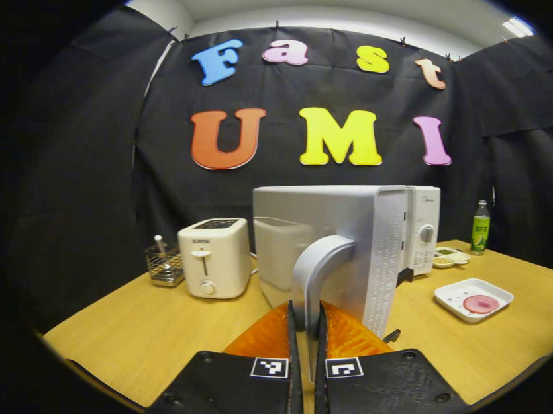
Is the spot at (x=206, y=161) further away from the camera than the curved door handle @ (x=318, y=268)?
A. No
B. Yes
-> B.
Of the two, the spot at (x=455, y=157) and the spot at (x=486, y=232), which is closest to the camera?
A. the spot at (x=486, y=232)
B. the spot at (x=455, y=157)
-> A.
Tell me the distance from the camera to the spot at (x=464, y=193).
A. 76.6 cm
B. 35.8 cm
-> A.
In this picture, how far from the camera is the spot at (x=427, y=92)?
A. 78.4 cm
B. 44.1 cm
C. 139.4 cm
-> A.
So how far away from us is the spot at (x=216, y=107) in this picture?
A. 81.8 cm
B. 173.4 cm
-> A.
